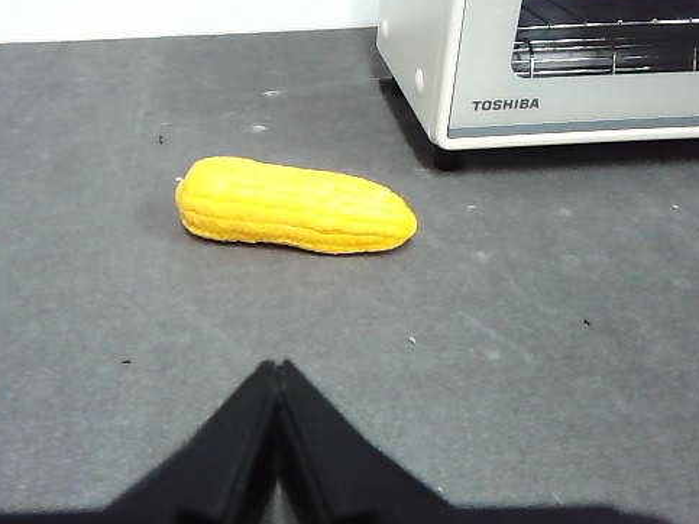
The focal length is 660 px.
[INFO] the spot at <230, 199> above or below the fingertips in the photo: above
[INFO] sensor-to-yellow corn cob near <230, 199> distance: 355 mm
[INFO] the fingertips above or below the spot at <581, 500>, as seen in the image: above
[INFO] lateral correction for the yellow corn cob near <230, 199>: 25 mm left
